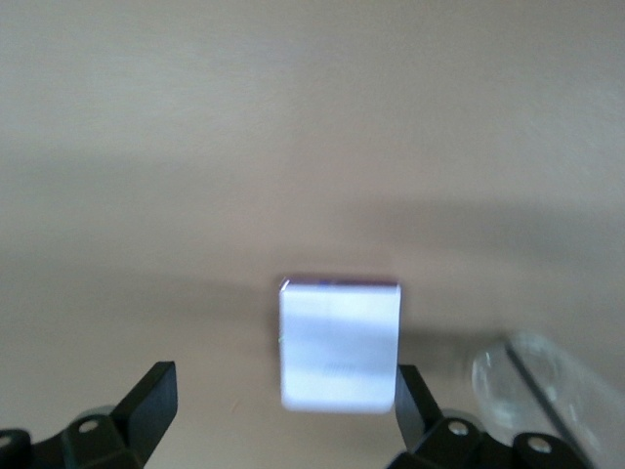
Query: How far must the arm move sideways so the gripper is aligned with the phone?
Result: From here, 1.1 inches to the right.
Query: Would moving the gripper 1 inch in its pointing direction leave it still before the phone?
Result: Yes.
